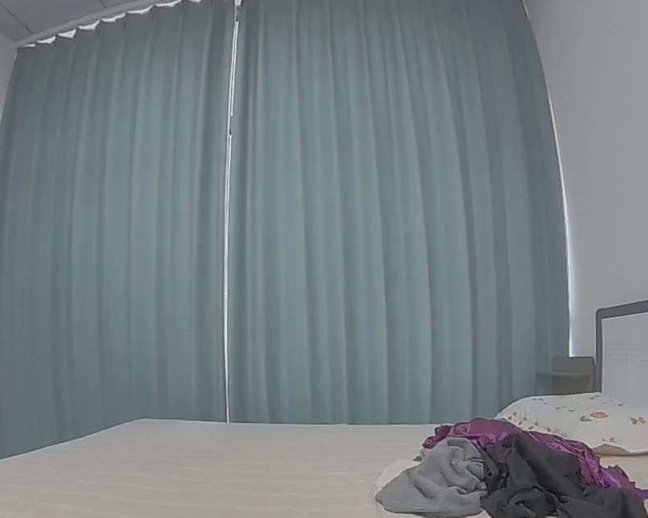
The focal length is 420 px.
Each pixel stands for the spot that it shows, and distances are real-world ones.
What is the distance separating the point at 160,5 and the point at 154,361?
2250mm

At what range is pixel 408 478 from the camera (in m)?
0.666

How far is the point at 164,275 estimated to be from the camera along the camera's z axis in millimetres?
2098

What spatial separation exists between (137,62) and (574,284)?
2.707 m

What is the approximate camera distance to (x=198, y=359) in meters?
1.987

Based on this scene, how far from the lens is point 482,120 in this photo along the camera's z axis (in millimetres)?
2161

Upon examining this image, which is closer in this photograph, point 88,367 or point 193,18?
point 88,367

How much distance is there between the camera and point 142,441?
46.62 inches

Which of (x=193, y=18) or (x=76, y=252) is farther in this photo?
(x=193, y=18)

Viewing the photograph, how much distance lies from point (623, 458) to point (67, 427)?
250.7 centimetres

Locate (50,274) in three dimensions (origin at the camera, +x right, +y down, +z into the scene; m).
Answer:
(-1.552, 0.025, 2.164)

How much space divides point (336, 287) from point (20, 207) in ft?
6.519

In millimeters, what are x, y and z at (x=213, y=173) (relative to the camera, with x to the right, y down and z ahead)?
(-567, -459, 2198)

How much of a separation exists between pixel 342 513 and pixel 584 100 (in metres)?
2.027

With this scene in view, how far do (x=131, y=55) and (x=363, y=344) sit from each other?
2225 mm

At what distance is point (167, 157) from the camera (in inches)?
88.45

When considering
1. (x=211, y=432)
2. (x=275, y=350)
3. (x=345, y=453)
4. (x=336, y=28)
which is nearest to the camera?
(x=345, y=453)

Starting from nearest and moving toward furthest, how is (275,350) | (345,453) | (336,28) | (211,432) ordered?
(345,453) → (211,432) → (275,350) → (336,28)

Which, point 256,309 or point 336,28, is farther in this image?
point 336,28

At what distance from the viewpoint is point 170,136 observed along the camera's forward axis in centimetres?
227.3

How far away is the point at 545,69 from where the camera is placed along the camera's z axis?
7.144ft

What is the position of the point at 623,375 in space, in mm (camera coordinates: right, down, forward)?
(1131, 378, 1348)

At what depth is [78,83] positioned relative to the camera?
2442 mm
